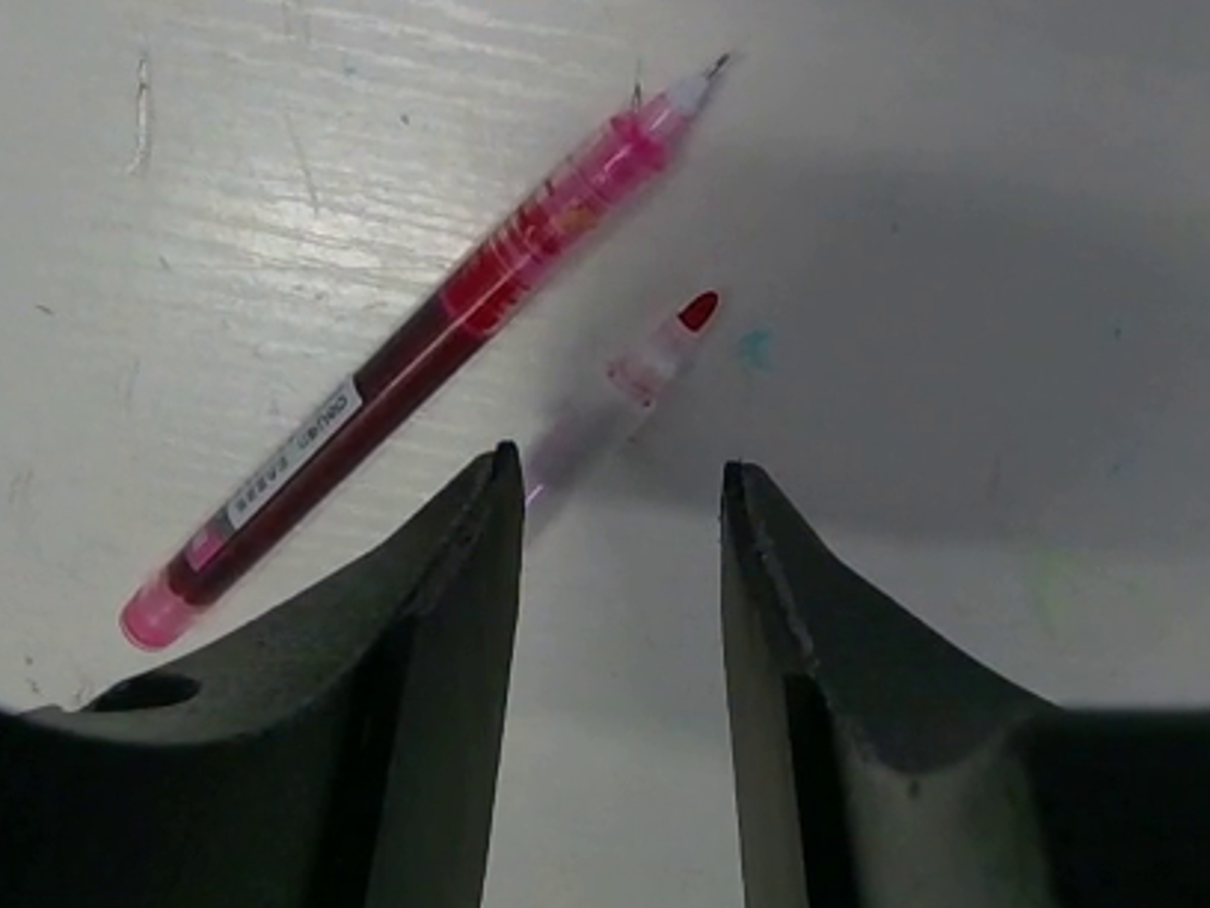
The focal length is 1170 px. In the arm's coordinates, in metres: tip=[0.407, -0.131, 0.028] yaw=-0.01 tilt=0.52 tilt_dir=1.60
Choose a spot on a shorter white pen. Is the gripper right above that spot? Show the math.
Shorter white pen: pixel (636, 381)
Going straight down, the gripper lands at: (631, 429)
Gap right in the picture ~ 0.001 m
Gap up in the picture ~ 0.008 m
Picture right, in the arm's axes = (cos(yaw), sin(yaw)) = (cos(-0.01), sin(-0.01)) = (1.000, -0.010)
Picture up, in the arm's axes = (-sin(yaw), cos(yaw)) = (0.010, 1.000)
Move = gap right * picture right + gap up * picture up = 0.001 * (1.000, -0.010) + 0.008 * (0.010, 1.000) = (0.001, 0.008) m
Goal = tip + move = (0.407, -0.131) + (0.001, 0.008) = (0.408, -0.123) m
Length of the move = sqrt(0.001**2 + 0.008**2) = 0.008 m
Lined up (within 0.02 m)? 0.008 < 0.02, so yes
